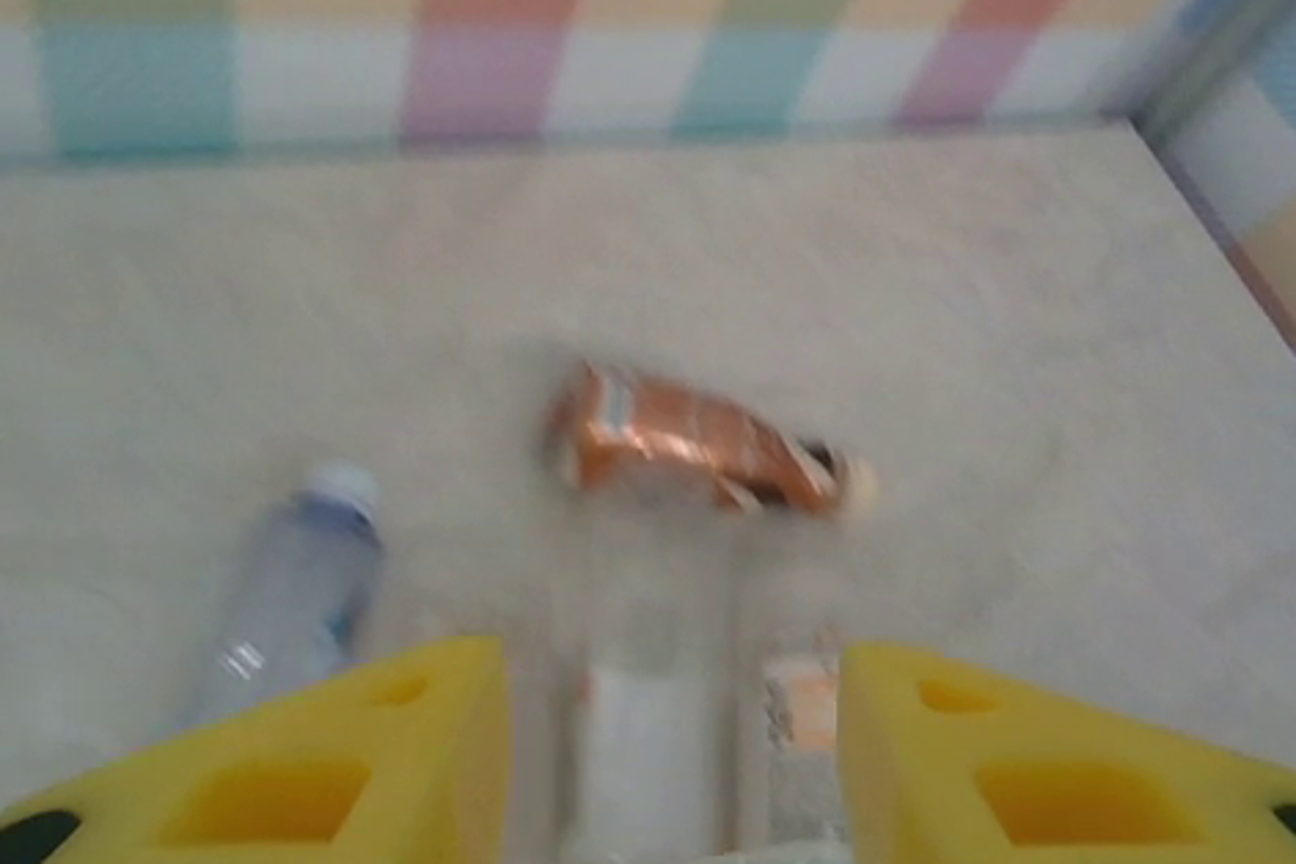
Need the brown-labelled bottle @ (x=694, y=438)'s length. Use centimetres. Roughly 16.5 cm
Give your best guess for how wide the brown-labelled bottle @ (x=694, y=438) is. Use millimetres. Roughly 46 mm
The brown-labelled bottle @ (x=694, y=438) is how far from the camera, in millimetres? Roughly 488 mm
